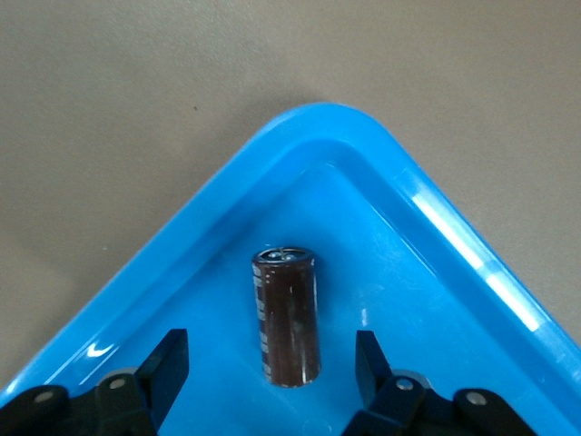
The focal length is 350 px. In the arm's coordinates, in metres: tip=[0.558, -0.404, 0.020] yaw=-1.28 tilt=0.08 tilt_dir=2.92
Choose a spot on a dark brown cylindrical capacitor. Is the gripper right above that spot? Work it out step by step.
Dark brown cylindrical capacitor: pixel (285, 286)
Spot straight below the gripper: (271, 355)
Gap right in the picture ≈ 0.008 m
Gap up in the picture ≈ 0.034 m
Picture right, in the arm's axes = (cos(yaw), sin(yaw)) = (cos(-1.28), sin(-1.28)) = (0.287, -0.958)
Picture up, in the arm's axes = (-sin(yaw), cos(yaw)) = (0.958, 0.287)
Move = gap right * picture right + gap up * picture up = 0.008 * (0.287, -0.958) + 0.034 * (0.958, 0.287) = (0.035, 0.002) m
Goal = tip + move = (0.558, -0.404) + (0.035, 0.002) = (0.593, -0.402) m
Length of the move = sqrt(0.035^2 + 0.002^2) = 0.035 m
Lined up (within 0.02 m)? 0.035 >= 0.02, so no
